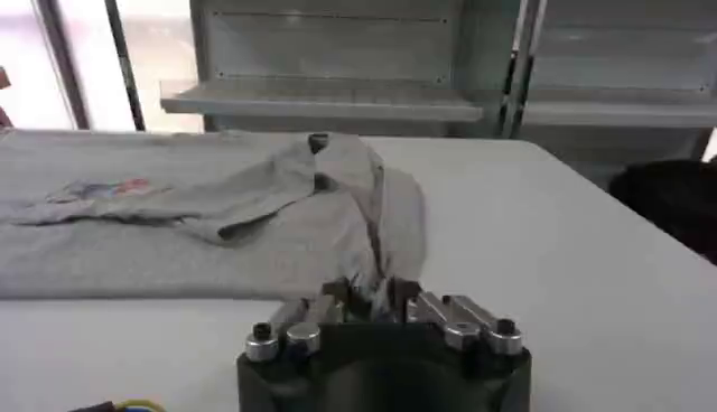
Is the spot at pixel (374, 63) nearer to the point the photo was taken from than the spot at pixel (365, 114)?
A: No B: Yes
Answer: A
How long would a straight line from the spot at pixel (453, 47) to the spot at pixel (85, 56) be?
A: 79 cm B: 41 cm C: 21 cm D: 152 cm
Answer: D
Of the spot at pixel (85, 56) and the spot at pixel (426, 66), which lies nearer to the camera?
A: the spot at pixel (426, 66) B: the spot at pixel (85, 56)
Answer: A
Determine whether the spot at pixel (676, 103) is located at a distance greater than 180 cm from the camera.
A: No B: Yes
Answer: A
